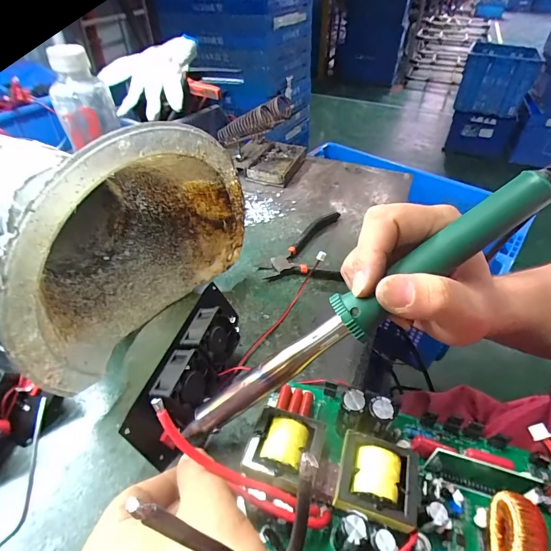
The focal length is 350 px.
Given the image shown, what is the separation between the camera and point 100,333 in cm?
30.8

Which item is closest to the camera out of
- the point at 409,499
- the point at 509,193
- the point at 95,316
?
the point at 509,193

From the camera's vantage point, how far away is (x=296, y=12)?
1.570 meters

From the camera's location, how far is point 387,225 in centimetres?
19.4

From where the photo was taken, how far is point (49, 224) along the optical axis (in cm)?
19.3

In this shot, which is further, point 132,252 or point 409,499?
point 132,252

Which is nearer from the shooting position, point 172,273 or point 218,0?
point 172,273

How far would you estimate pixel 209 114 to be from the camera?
0.582 m

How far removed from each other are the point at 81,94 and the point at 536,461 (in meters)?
0.571

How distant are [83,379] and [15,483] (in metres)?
0.081

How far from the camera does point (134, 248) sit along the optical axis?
368 millimetres

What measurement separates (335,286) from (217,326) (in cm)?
15.4

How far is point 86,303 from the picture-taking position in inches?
12.65

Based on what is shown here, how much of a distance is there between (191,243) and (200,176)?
86 mm

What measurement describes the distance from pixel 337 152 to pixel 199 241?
89.9 centimetres

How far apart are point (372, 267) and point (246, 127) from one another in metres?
0.397

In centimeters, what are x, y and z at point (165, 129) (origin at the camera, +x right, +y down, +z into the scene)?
(-7.3, -9.6, 23.2)

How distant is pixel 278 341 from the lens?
0.330m

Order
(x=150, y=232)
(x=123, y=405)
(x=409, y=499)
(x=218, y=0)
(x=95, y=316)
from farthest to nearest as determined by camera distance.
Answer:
1. (x=218, y=0)
2. (x=150, y=232)
3. (x=95, y=316)
4. (x=123, y=405)
5. (x=409, y=499)

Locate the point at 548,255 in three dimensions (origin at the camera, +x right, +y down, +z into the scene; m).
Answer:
(1.409, -0.102, 1.813)

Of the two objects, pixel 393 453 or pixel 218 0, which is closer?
pixel 393 453

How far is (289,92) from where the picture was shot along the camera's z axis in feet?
5.294

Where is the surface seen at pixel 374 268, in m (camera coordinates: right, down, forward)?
(0.054, -0.004, 0.193)
